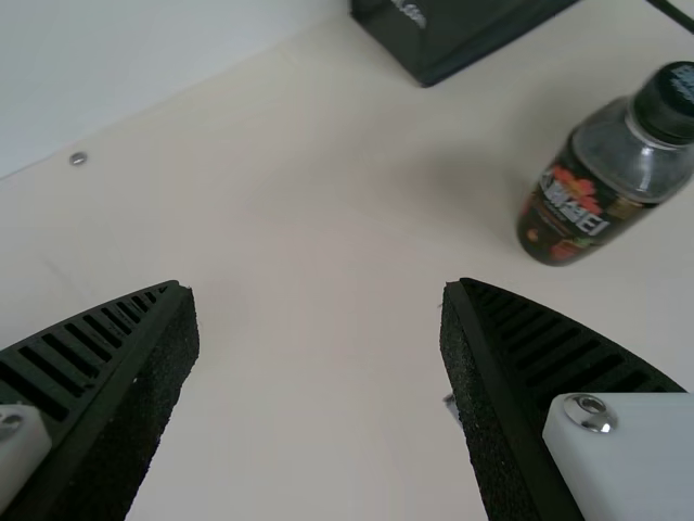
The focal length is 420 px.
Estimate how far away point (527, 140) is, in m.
0.39
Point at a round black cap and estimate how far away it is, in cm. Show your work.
Position in the image: (664, 103)
Opposite edges: (663, 66), (663, 141)
Apparent size = 141 - 66 = 75 px
True size ≈ 3.7 cm
Distance = focal length × true size / apparent size = 420 × 3.7 / 75 = 20.7 cm
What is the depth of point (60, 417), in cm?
7.3
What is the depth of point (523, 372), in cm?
8.3
